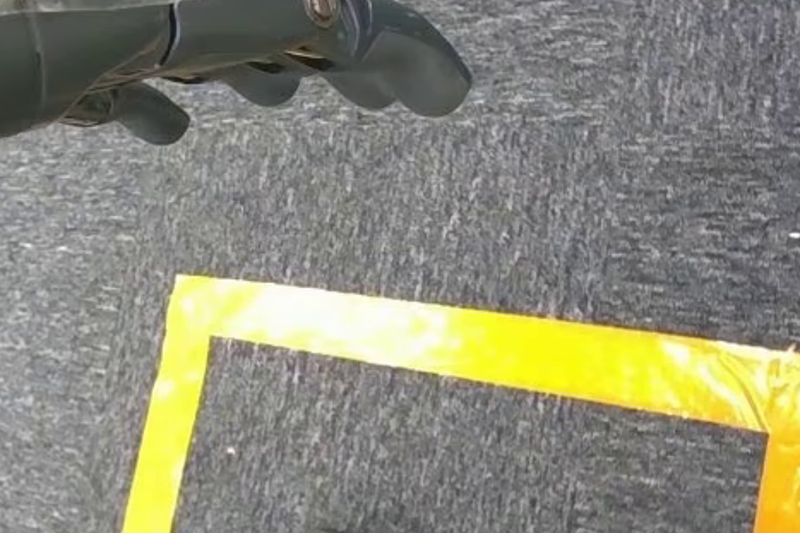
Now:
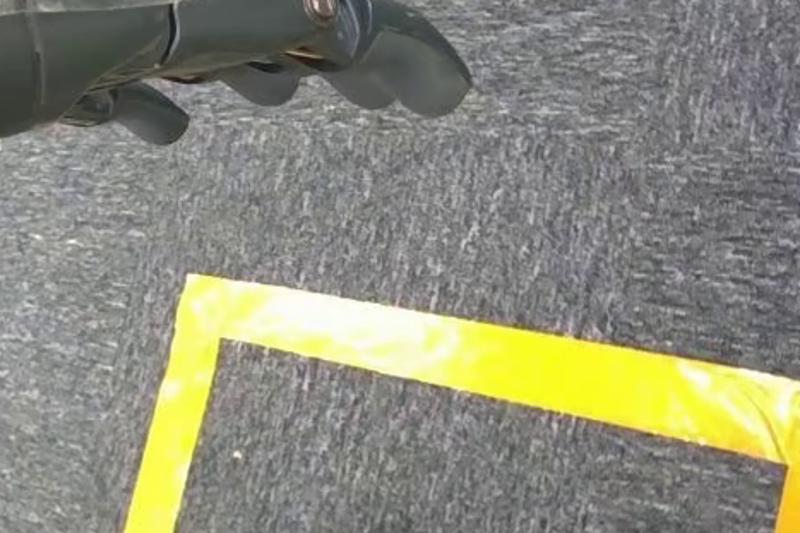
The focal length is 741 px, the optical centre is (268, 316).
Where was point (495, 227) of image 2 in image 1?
[475, 214]
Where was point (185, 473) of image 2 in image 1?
[181, 471]
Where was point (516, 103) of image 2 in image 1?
[491, 93]
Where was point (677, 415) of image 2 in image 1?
[659, 390]
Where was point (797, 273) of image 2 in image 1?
[769, 245]
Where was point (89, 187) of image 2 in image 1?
[78, 194]
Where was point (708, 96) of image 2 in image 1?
[676, 78]
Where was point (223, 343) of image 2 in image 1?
[213, 341]
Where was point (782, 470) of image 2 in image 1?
[762, 438]
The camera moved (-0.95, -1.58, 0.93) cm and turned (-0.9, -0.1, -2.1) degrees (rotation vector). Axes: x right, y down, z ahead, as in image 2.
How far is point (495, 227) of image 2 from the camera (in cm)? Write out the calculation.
Same point in image 1: (475, 214)
Lens distortion: small
With the camera's turn undone = (475, 214) rotated by (0.9, 0.1, 2.1) degrees = (481, 210)
Shift in y = 210 - 227 = -17 px
Pixels from centre = 210 - 316 = -106 px
Depth = (focal length × move down - pixels from centre × move ahead) / shift = (741 × (-1.58) - (-106) × 0.93) / (-17) = (-1170.78 - (-98.58)) / (-17) = -1072.2 / (-17) = 63.1 cm
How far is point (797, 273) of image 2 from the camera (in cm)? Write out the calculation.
Same point in image 1: (769, 245)
Lens distortion: too large to triangulate
Estimated depth ≈ 51.9 cm
